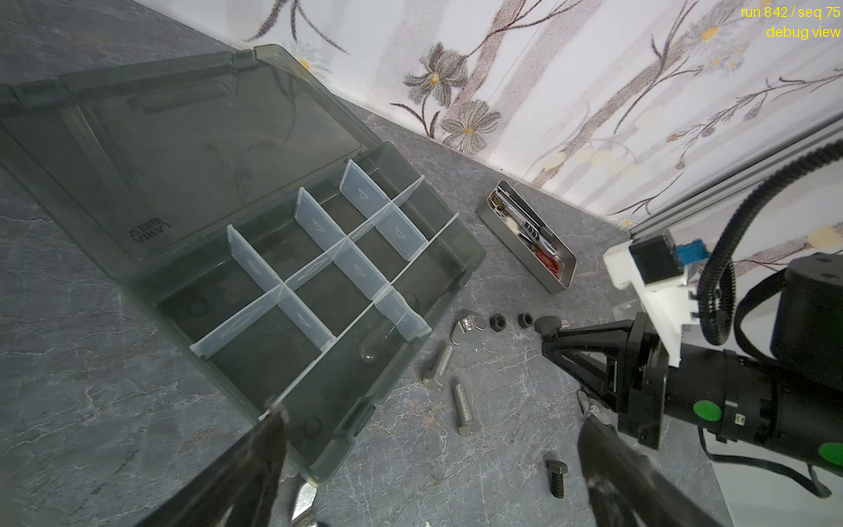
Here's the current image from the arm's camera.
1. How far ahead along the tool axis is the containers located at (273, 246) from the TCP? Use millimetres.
Approx. 222 millimeters
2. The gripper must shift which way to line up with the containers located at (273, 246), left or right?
Left
